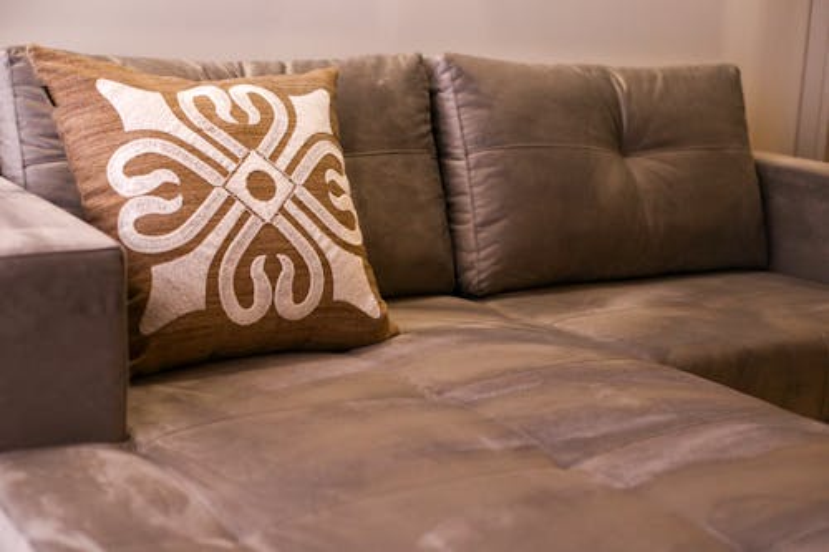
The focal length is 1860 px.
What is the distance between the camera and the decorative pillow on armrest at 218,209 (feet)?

8.8 feet

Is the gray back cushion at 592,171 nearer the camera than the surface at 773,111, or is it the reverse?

the gray back cushion at 592,171

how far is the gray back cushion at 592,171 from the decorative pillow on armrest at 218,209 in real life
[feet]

3.1 feet

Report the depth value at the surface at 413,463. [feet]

7.7 feet

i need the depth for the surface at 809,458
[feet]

7.9 feet

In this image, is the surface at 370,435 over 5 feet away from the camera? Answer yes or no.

yes

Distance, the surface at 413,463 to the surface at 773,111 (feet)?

6.9 feet

